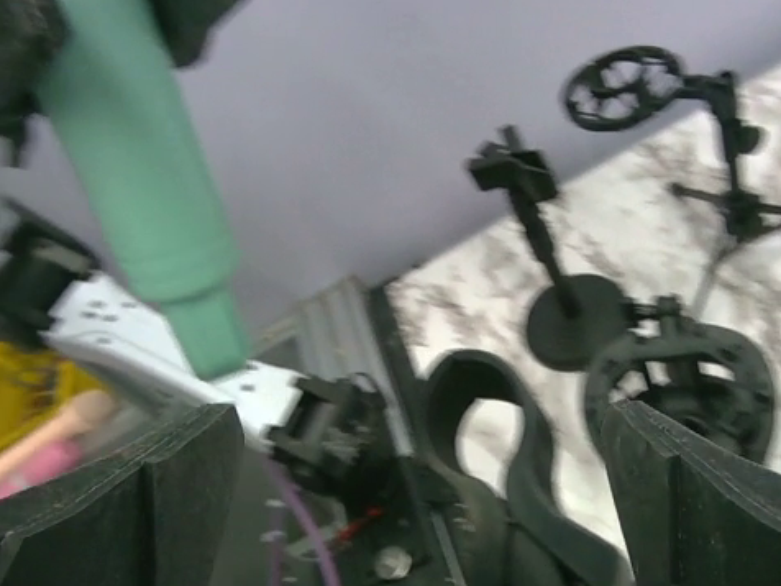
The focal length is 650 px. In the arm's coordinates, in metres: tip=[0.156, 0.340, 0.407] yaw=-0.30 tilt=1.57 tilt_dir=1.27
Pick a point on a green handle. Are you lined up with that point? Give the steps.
Green handle: at (109, 94)
Going straight down, the gripper lands at: (513, 528)
Error right in the image ≈ -0.046 m
Error up in the image ≈ 0.055 m
Image right, in the arm's axes = (cos(yaw), sin(yaw)) = (cos(-0.30), sin(-0.30)) = (0.955, -0.296)
Image up, in the arm's axes = (-sin(yaw), cos(yaw)) = (0.296, 0.955)
Move = error right · image right + error up · image up = -0.046 · (0.955, -0.296) + 0.055 · (0.296, 0.955) = (-0.028, 0.066) m
Target = tip + move = (0.156, 0.340) + (-0.028, 0.066) = (0.128, 0.406) m
Length of the move = √((-0.028)² + 0.066²) = 0.072 m
Lined up (within 0.02 m)? 0.072 ≥ 0.02, so no
